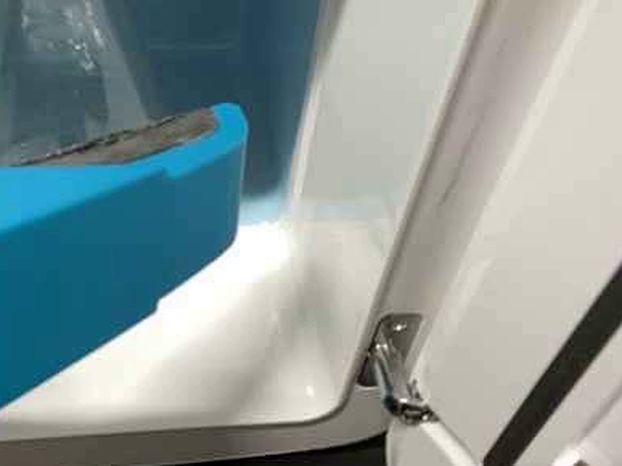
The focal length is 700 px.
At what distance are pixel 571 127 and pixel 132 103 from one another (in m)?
0.12

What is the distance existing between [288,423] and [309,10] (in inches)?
5.12

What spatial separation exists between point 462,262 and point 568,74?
0.169 ft

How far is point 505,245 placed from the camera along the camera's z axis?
0.15 m

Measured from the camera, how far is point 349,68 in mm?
193

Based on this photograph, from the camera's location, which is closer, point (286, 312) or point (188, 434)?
point (188, 434)

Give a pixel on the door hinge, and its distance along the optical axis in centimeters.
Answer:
(401, 367), 19.4 centimeters

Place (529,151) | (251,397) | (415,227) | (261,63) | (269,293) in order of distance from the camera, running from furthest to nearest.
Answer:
(261,63) > (269,293) > (251,397) > (415,227) > (529,151)

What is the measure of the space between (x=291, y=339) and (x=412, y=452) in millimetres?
55

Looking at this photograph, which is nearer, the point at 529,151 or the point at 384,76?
the point at 529,151

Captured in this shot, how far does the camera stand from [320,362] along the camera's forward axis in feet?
0.74

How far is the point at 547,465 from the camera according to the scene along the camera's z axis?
6.22 inches

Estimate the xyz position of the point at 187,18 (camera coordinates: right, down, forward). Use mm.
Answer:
(-59, -103, 327)

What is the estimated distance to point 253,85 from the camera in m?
0.32

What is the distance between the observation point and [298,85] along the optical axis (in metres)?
0.24

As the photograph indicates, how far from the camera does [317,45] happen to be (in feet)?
0.71

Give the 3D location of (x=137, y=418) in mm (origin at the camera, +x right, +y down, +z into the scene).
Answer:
(-53, 57, 212)

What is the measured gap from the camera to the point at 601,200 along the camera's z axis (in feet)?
0.42
